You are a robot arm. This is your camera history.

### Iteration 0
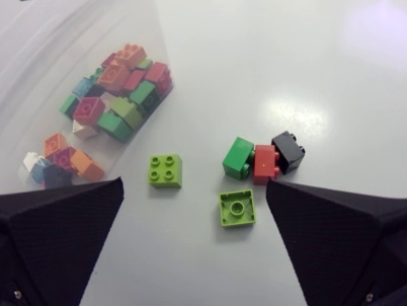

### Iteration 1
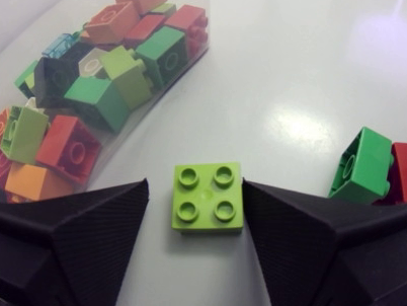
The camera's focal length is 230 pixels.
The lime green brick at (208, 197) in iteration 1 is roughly 3.1 cm across.
